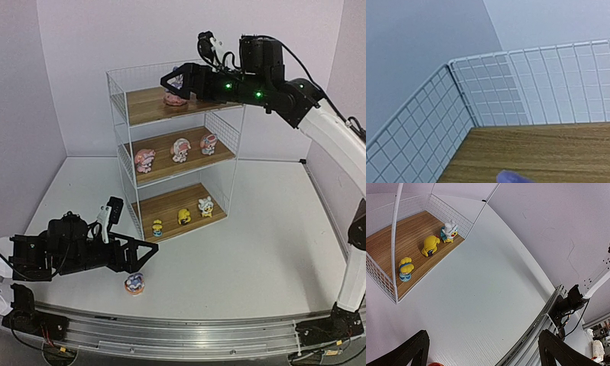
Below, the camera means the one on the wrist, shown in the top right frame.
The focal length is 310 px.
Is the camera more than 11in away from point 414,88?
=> Yes.
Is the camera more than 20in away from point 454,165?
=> No.
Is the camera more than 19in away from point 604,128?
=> No.
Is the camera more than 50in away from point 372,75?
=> No.
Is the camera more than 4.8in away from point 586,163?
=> Yes.
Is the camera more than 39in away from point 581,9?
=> No.
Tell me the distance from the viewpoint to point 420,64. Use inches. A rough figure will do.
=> ~26in.
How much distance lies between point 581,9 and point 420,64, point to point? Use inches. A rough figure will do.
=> ~14in.
